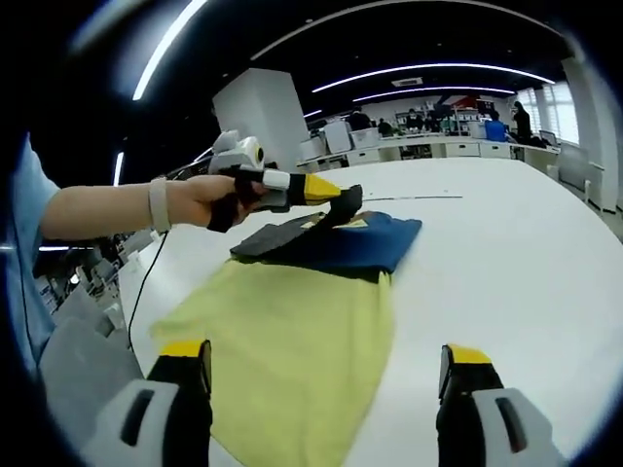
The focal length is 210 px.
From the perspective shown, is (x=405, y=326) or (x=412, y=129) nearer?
(x=405, y=326)

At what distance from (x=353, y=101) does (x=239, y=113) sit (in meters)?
3.692

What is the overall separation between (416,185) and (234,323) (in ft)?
1.771

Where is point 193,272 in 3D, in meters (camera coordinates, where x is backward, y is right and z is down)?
(-0.414, -0.304, 0.057)

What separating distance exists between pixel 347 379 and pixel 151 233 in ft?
5.414

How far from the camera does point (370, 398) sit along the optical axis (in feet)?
0.406

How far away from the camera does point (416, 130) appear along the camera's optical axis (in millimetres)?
4144

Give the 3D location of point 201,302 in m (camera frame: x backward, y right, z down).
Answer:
(-0.291, -0.202, 0.089)

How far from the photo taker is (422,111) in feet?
13.702

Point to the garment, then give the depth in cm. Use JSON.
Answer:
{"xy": [321, 292], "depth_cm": 24.0}

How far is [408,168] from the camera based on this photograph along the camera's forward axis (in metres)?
0.704

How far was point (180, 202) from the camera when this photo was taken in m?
0.201

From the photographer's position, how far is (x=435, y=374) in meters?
0.122

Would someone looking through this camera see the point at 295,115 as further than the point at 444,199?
Yes

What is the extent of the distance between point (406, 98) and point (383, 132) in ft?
4.838

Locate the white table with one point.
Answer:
[506,253]

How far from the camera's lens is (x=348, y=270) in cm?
26.3

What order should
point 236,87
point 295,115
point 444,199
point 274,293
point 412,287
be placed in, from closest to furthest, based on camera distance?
point 412,287 < point 274,293 < point 444,199 < point 236,87 < point 295,115

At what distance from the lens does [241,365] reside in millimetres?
173
